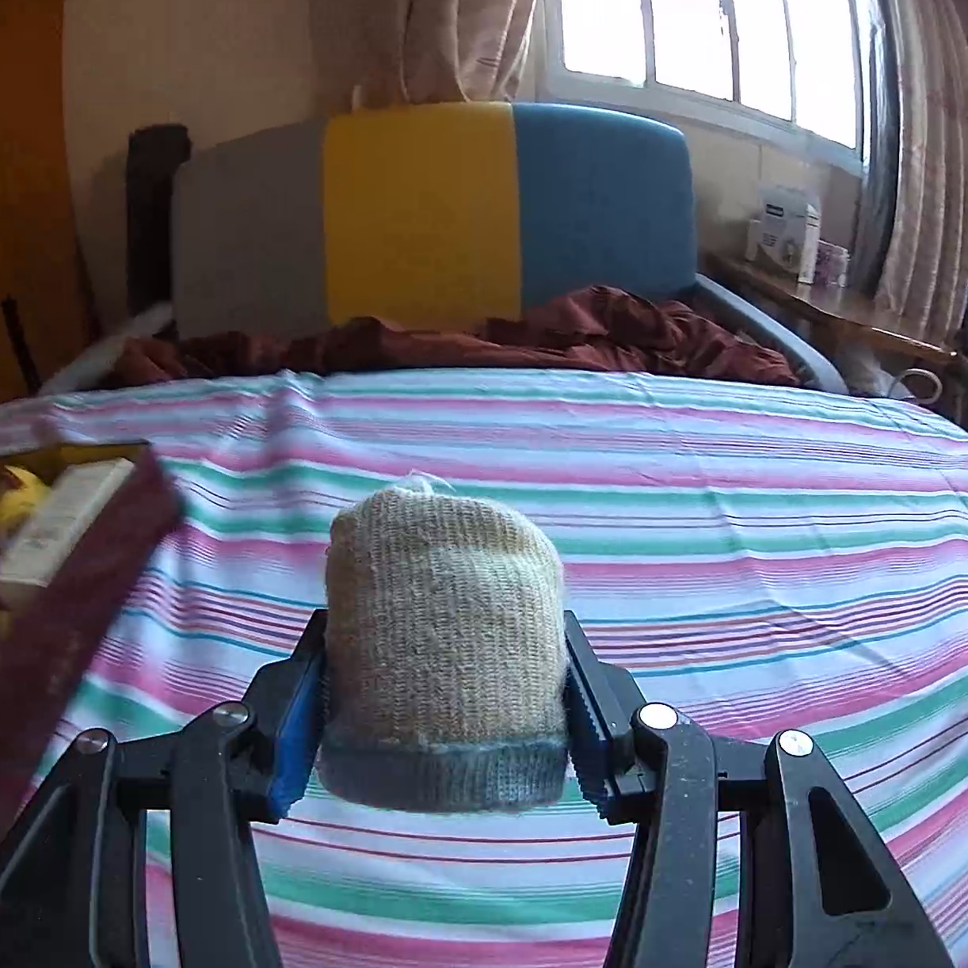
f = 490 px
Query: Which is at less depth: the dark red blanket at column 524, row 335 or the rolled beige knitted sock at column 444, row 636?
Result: The rolled beige knitted sock.
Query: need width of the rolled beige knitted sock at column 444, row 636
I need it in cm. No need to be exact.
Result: 5 centimetres.
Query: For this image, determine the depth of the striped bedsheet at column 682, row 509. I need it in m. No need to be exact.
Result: 0.28 metres.
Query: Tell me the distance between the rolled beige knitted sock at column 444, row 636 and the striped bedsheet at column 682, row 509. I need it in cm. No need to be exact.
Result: 24 centimetres.
